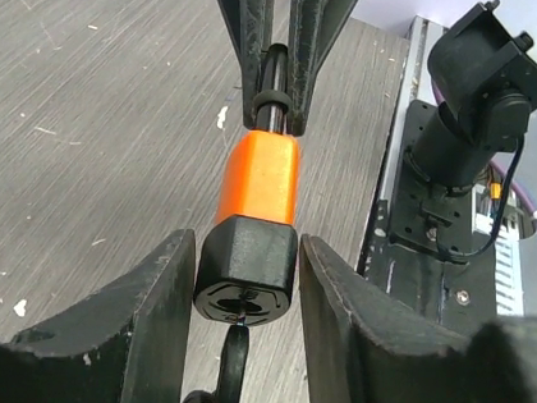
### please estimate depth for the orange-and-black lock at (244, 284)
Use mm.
Close to 111 millimetres.

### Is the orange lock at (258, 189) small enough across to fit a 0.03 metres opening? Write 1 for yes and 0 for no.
1

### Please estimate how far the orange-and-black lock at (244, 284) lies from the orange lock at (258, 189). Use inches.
Around 0.9 inches.

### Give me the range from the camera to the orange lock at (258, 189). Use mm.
The depth is 121 millimetres.

